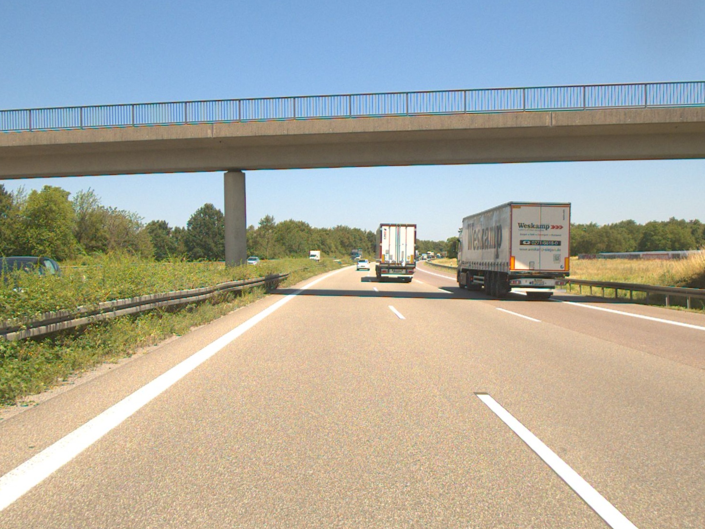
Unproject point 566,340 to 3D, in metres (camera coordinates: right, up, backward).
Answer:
(4.34, -1.46, -15.66)

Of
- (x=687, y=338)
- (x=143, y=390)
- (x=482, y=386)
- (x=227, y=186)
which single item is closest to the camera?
(x=143, y=390)

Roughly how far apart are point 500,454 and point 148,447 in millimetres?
2860

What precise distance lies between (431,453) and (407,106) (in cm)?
2712

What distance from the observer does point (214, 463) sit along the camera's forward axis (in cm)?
589

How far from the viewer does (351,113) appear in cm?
3246

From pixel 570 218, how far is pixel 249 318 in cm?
1672

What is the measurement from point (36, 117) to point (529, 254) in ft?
72.7

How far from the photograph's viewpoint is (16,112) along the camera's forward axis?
3432cm

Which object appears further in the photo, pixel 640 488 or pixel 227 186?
pixel 227 186

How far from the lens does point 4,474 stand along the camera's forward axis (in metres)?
5.49

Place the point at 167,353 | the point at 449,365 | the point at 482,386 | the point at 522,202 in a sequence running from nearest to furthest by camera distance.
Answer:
1. the point at 482,386
2. the point at 449,365
3. the point at 167,353
4. the point at 522,202

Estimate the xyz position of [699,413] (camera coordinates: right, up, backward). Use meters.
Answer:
(3.63, -1.48, -8.11)

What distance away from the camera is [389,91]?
105 feet

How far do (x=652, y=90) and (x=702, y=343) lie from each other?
18.0 meters

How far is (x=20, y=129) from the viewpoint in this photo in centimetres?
3419

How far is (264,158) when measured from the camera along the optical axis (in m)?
34.9

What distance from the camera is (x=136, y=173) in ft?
122

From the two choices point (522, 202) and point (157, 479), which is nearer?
point (157, 479)

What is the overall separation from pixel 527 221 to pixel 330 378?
2301 cm

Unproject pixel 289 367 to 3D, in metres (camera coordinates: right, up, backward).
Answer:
(-0.89, -1.39, -11.01)

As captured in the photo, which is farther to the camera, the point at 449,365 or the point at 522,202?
the point at 522,202

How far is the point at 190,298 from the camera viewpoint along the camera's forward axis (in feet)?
65.1
